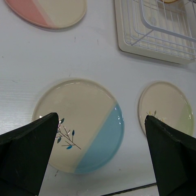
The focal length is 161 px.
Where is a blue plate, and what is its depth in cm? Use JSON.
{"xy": [83, 122], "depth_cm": 35.9}
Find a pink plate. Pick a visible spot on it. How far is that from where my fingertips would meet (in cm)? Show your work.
Where the fingertips would meet: at (100, 117), depth ≈ 14.9 cm
Pink plate: at (46, 12), depth ≈ 38.6 cm
Ahead = object depth - fingertip depth = 38.6 - 14.9 = 23.7 cm
Right of the fingertips ≈ -14.2 cm
Down from the fingertips ≈ -22.8 cm
Distance = sqrt(ahead^2 + right^2 + down^2) = sqrt(23.7^2 + (-14.2)^2 + (-22.8)^2) = 35.8 cm
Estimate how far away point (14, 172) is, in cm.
8.1
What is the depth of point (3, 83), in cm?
31.4
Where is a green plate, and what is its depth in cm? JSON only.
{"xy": [166, 106], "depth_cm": 47.9}
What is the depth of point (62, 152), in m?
0.33
